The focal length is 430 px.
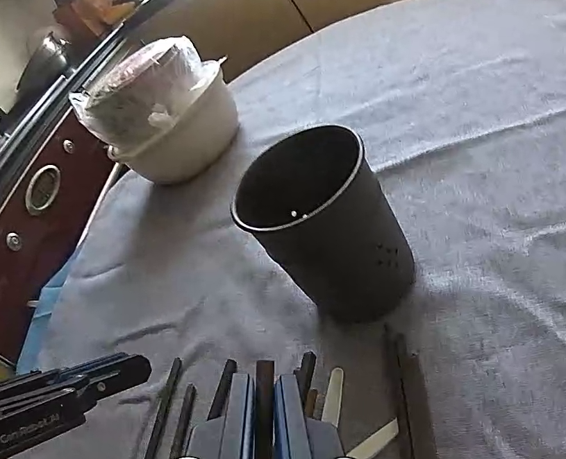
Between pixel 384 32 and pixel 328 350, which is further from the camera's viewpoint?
pixel 384 32

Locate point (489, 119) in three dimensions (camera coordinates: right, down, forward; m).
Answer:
(0.175, -0.096, 0.324)

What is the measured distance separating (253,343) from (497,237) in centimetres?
18.7

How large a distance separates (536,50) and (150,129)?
421mm

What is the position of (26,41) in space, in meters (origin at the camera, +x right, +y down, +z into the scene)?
(-1.031, -0.812, 1.409)

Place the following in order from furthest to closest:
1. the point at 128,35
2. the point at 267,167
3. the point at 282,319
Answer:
the point at 128,35, the point at 282,319, the point at 267,167

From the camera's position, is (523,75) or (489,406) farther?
(523,75)

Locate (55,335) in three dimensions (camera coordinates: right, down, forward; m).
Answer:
(-0.284, 0.128, 0.467)

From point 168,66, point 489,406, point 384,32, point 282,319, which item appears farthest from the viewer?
point 384,32

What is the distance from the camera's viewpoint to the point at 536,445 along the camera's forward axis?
0.16m

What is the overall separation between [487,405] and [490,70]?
1.044ft

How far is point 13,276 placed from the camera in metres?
0.54

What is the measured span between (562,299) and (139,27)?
1205 millimetres

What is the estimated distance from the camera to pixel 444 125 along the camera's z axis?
0.35m

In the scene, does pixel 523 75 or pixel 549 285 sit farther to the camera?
pixel 523 75

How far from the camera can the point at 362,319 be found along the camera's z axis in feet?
0.86

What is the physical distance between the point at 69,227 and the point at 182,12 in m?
0.71

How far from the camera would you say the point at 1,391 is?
210 millimetres

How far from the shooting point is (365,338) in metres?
0.26

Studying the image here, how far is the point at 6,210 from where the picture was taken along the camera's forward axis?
569 mm

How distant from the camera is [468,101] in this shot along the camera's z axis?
0.35 metres

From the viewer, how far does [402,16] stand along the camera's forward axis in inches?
21.19

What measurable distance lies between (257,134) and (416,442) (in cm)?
39.9
